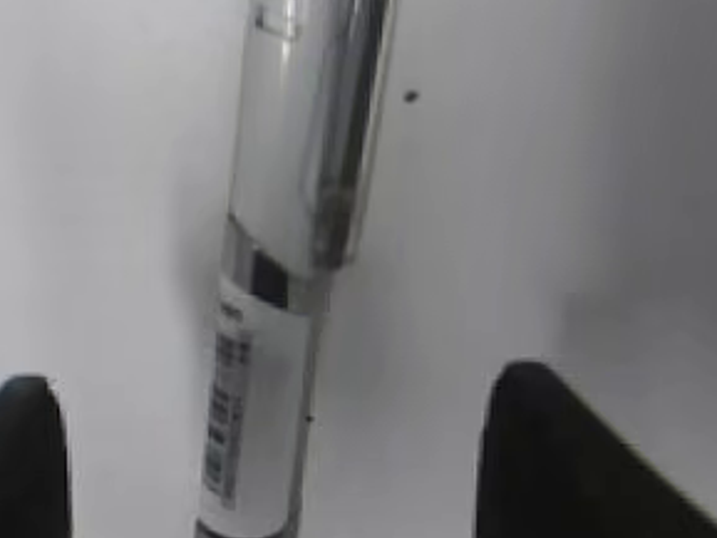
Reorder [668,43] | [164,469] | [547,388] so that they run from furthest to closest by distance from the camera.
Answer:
[164,469], [668,43], [547,388]

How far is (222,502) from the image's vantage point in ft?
0.499

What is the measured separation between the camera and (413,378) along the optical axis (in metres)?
0.151

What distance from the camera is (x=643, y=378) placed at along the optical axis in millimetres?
150

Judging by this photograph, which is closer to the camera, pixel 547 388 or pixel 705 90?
pixel 547 388

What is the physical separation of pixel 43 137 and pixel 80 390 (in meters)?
0.033

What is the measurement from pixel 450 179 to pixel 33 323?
55 millimetres

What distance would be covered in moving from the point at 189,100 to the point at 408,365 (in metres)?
0.042

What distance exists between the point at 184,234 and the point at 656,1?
0.060 meters

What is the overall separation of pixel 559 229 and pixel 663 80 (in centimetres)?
2.1

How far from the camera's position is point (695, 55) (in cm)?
13.7

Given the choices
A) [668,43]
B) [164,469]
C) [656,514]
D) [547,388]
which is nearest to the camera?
[656,514]

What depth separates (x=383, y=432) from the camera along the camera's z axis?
0.506 ft

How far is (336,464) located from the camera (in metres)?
0.156

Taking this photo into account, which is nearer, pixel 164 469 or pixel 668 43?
pixel 668 43

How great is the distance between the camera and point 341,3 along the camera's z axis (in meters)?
0.135

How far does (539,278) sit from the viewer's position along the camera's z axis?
0.146m

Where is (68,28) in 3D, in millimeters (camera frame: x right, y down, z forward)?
(-34, -28, 138)

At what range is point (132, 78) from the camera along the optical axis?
14.0cm

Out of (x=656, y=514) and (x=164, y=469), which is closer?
(x=656, y=514)

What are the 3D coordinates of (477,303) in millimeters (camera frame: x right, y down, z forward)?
(14, 4, 148)

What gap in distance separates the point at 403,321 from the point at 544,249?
19 millimetres

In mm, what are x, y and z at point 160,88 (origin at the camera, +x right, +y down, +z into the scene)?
(-23, -21, 140)
